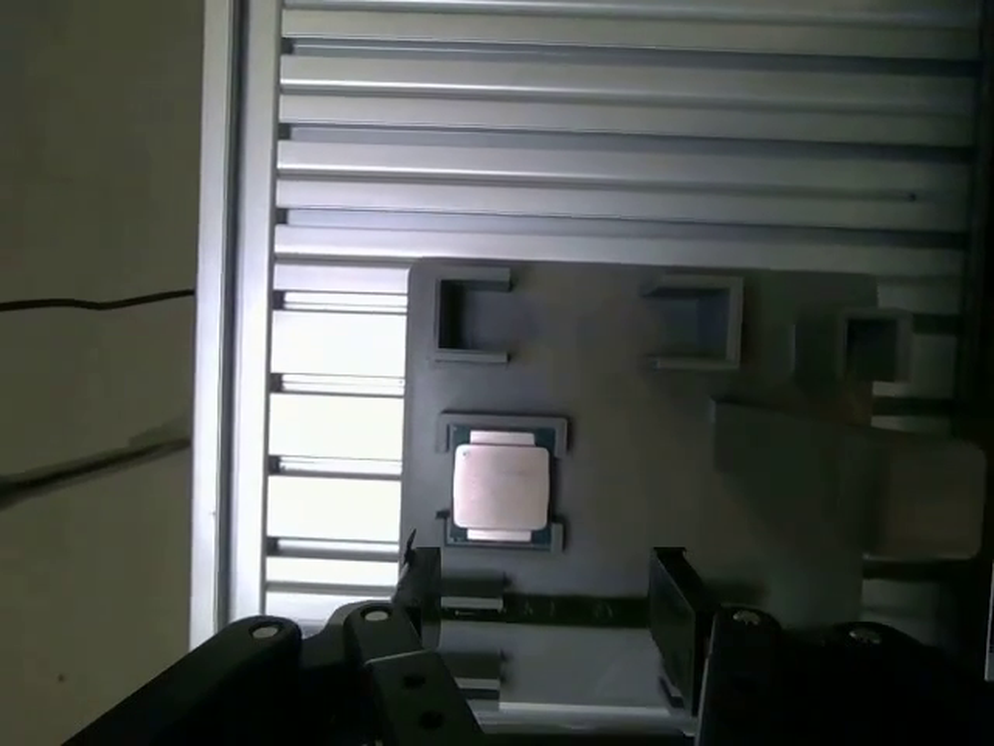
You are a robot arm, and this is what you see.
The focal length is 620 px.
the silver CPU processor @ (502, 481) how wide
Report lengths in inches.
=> 1.6 inches
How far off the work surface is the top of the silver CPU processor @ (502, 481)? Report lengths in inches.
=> 0.7 inches
